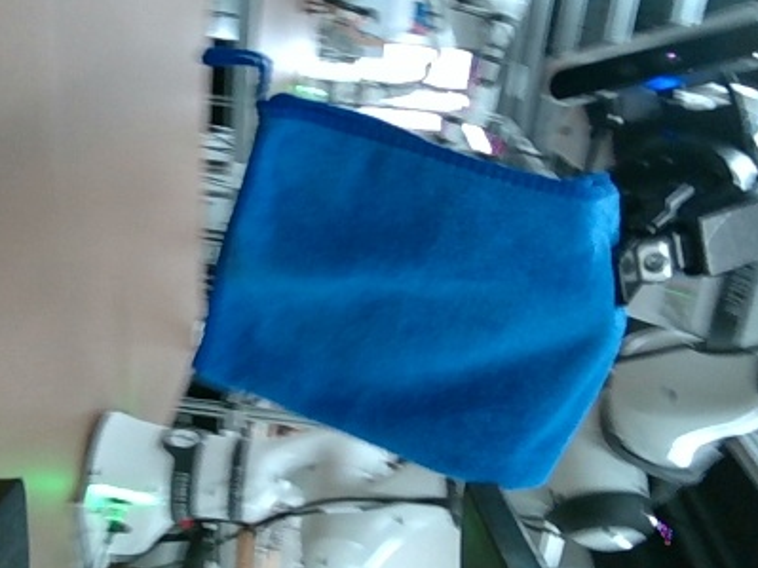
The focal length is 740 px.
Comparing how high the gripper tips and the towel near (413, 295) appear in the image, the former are lower.
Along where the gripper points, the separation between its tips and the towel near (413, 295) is 9.8 cm.
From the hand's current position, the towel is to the right.
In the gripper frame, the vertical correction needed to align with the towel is 3.7 cm up.
